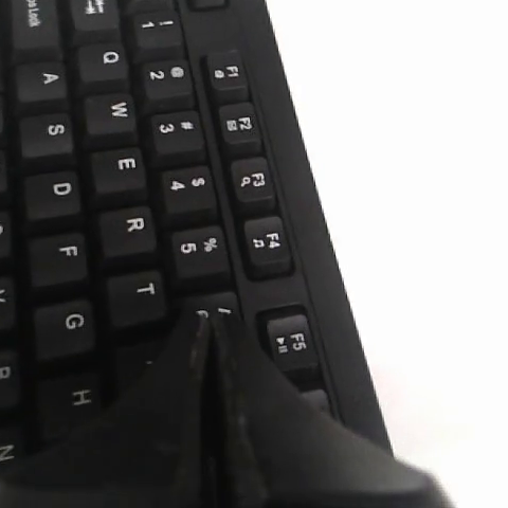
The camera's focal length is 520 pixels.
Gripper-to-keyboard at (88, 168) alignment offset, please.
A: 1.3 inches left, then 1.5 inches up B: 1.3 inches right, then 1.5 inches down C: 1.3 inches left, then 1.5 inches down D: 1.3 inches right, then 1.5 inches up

A

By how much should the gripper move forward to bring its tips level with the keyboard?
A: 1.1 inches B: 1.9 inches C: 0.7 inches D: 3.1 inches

B

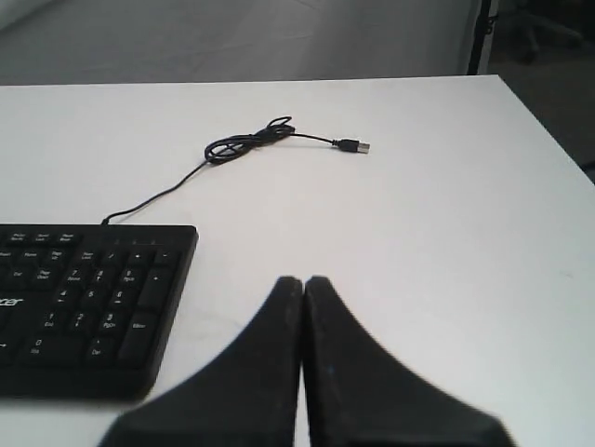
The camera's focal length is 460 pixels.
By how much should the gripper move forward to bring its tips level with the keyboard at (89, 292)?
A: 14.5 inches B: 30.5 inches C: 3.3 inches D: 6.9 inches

D

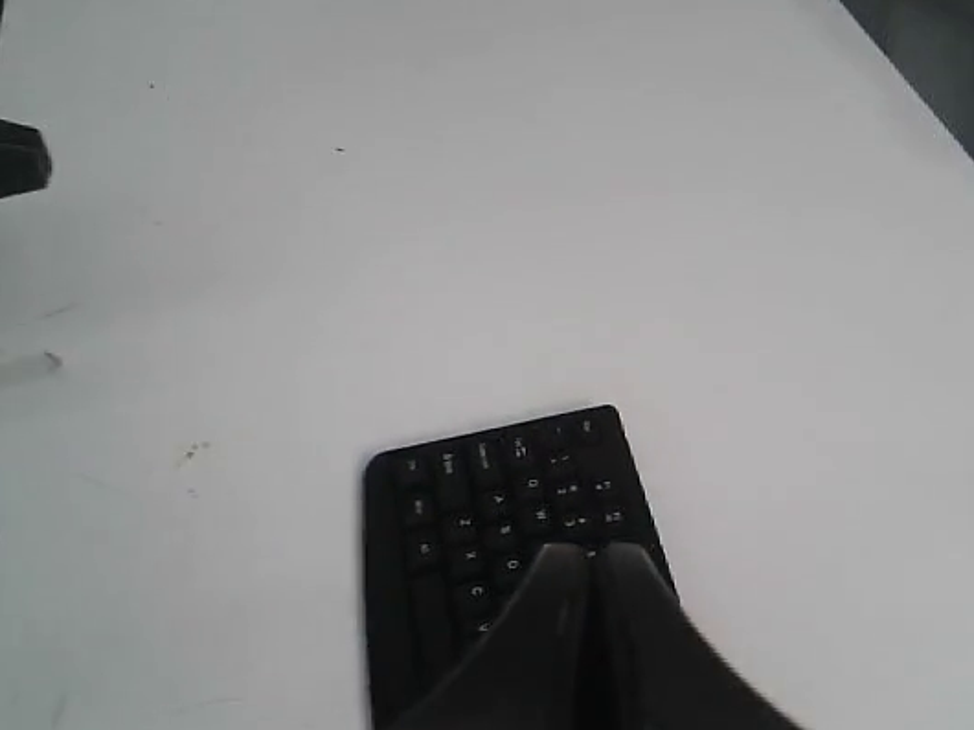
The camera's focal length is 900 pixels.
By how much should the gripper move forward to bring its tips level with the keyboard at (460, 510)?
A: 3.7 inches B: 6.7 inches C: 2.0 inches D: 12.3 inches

D

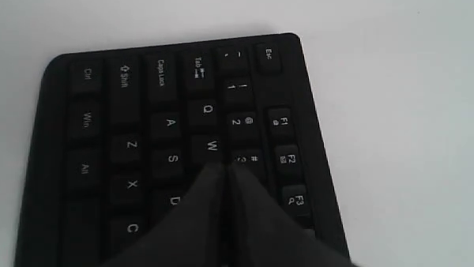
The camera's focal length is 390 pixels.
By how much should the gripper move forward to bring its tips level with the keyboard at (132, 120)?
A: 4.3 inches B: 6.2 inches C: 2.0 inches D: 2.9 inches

D

